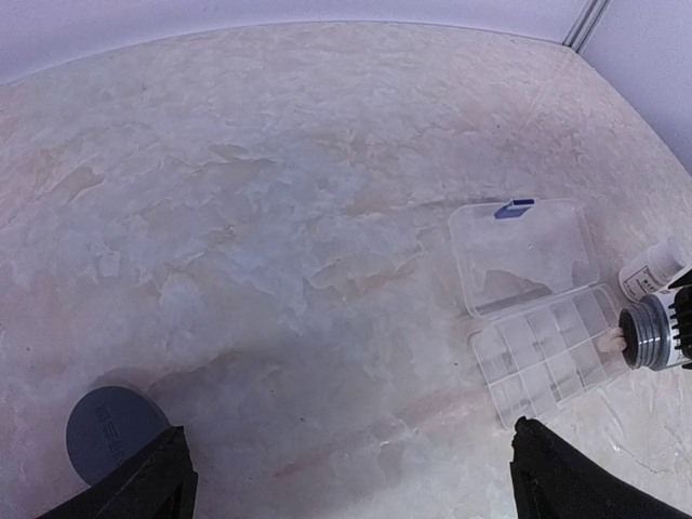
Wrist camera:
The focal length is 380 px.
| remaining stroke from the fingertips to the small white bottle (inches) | 5.4 |
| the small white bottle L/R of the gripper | right |
